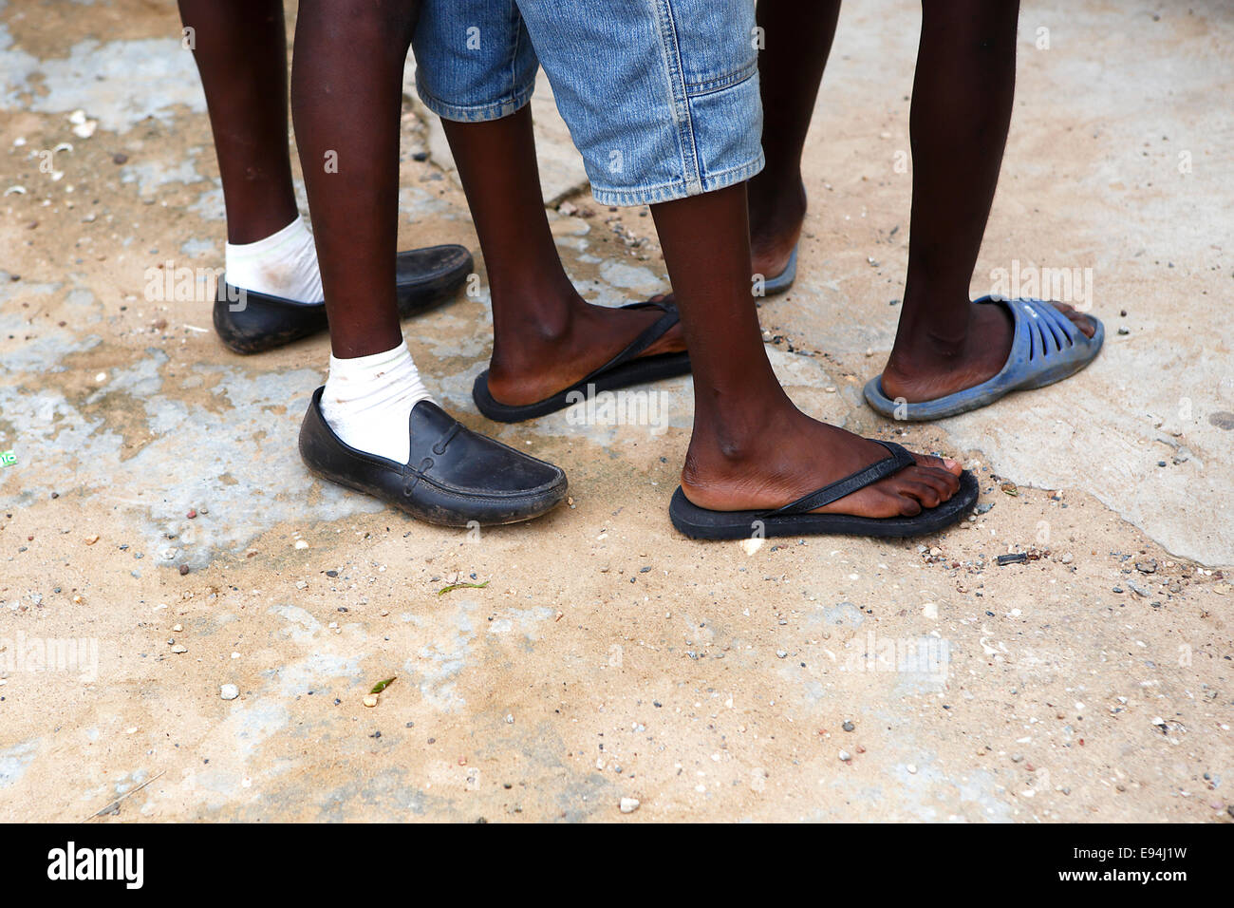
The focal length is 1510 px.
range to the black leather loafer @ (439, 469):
126 centimetres
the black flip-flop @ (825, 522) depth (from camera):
124 centimetres
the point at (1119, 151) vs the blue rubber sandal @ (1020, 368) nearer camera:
the blue rubber sandal @ (1020, 368)
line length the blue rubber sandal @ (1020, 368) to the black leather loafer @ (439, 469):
54 centimetres
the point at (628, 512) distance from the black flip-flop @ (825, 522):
17 centimetres
